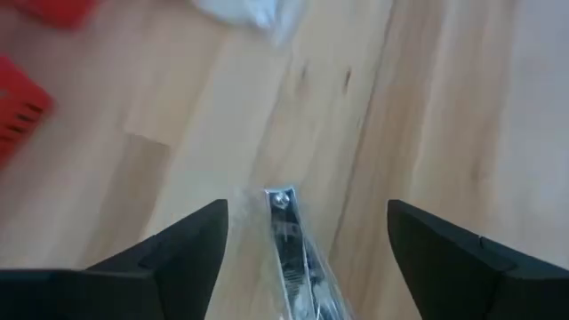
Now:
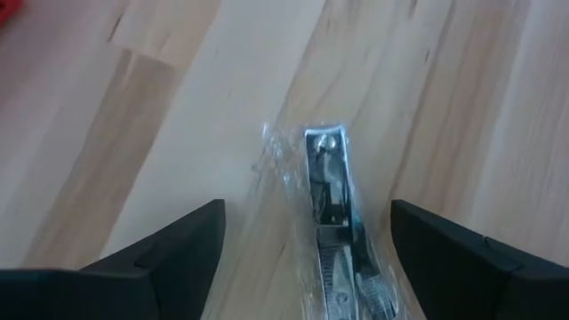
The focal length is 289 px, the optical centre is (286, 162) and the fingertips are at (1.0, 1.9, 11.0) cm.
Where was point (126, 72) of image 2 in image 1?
[133, 151]
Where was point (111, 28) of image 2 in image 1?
[119, 118]
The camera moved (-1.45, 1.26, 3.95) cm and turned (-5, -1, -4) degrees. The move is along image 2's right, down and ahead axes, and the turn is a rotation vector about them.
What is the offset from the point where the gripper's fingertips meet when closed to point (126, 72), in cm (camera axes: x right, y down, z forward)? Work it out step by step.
Same point in image 1: (133, 151)
Lens distortion: small
With the camera's turn undone = (133, 151) rotated by (5, 1, 4) degrees = (140, 115)
Shift in y = 115 − 72 = 43 px
Pixels from centre = 115 − 162 = -47 px
Depth = (focal length × move down − pixels from centre × move ahead) ÷ shift = (289 × 1.26 − (-47) × 3.95) ÷ 43 = (364.14 − (-185.65)) ÷ 43 = 549.79 ÷ 43 = 12.8 cm
Right of the camera = (x − centre x) × depth ÷ focal length = (126 − 286) × 12.8 ÷ 289 = -7.1 cm
Down from the camera = (y − centre y) × depth ÷ focal length = (72 − 162) × 12.8 ÷ 289 = -4.0 cm
Offset = (right, down, depth) − fingertips = (-7.1, -4.0, 12.8) − (1.0, 1.9, 11.0) = (-8.1, -5.9, 1.8) cm
Would the fingertips close on that exact spot? no
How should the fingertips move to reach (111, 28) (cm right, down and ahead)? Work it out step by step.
Same point in image 1: (119, 118)
Lens distortion: small
With the camera's turn undone = (119, 118) rotated by (5, 1, 4) degrees = (127, 81)
Shift in y = 81 − 28 = 53 px
Pixels from centre = 81 − 162 = -81 px
Depth = (focal length × move down − pixels from centre × move ahead) ÷ shift = (289 × 1.26 − (-81) × 3.95) ÷ 53 = (364.14 − (-319.95)) ÷ 53 = 684.09 ÷ 53 = 12.9 cm
Right of the camera = (x − centre x) × depth ÷ focal length = (111 − 286) × 12.9 ÷ 289 = -7.8 cm
Down from the camera = (y − centre y) × depth ÷ focal length = (28 − 162) × 12.9 ÷ 289 = -6.0 cm
Offset = (right, down, depth) − fingertips = (-7.8, -6.0, 12.9) − (1.0, 1.9, 11.0) = (-8.8, -7.9, 1.9) cm
Would the fingertips close on that exact spot? no
